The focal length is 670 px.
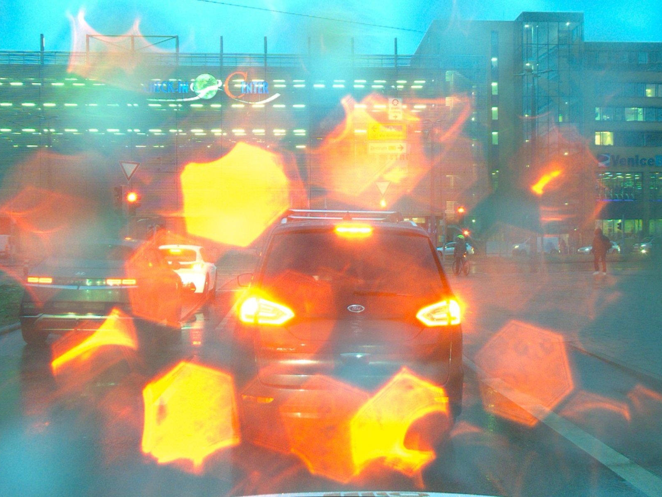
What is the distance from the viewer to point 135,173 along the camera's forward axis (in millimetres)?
25731

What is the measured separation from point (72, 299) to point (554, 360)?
6807mm

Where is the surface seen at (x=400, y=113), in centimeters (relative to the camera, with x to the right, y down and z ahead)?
(283, -524, 2711)

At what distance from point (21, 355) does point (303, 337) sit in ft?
20.9

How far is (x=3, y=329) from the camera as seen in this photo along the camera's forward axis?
11.1 m

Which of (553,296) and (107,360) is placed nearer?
(107,360)

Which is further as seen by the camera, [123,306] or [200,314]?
[200,314]

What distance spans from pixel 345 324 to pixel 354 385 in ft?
1.32

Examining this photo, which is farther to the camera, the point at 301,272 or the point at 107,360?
the point at 107,360

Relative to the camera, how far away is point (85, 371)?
9628 mm

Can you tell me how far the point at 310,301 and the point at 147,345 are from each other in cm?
595

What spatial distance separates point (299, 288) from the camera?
4.88 metres

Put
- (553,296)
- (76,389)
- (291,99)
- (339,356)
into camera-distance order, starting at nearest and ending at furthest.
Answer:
(339,356), (76,389), (553,296), (291,99)

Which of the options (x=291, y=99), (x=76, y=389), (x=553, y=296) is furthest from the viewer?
(x=291, y=99)

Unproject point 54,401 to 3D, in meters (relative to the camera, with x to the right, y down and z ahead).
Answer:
(-3.91, 2.05, 9.53)

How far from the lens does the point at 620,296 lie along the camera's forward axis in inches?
625

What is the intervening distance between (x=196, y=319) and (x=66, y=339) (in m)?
8.19

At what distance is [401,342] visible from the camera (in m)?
4.70

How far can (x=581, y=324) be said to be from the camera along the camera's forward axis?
11.6 meters

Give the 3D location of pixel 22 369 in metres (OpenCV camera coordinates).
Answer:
(-4.30, 1.61, 9.40)

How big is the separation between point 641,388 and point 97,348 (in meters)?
7.20

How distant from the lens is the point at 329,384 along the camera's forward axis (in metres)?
4.64

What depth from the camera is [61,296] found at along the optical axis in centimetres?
965
